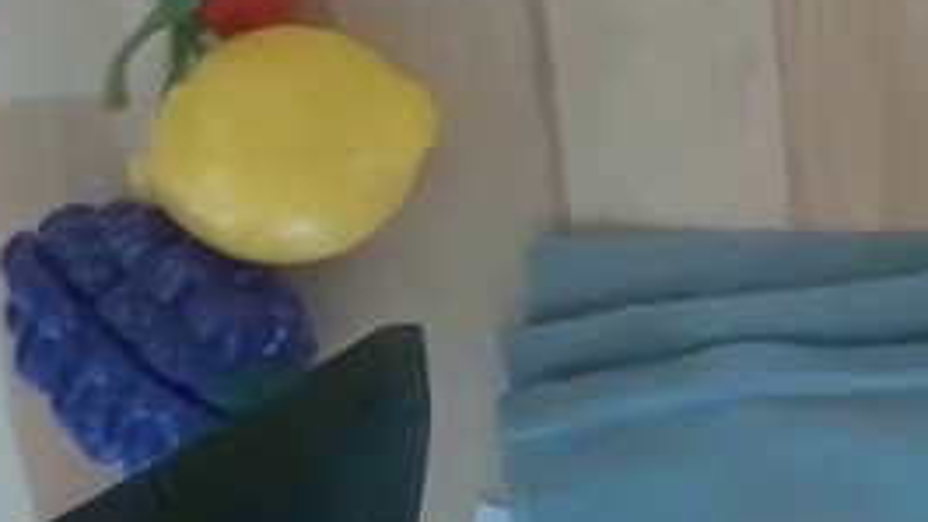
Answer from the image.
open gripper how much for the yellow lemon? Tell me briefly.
The width of the yellow lemon is 4.5 centimeters.

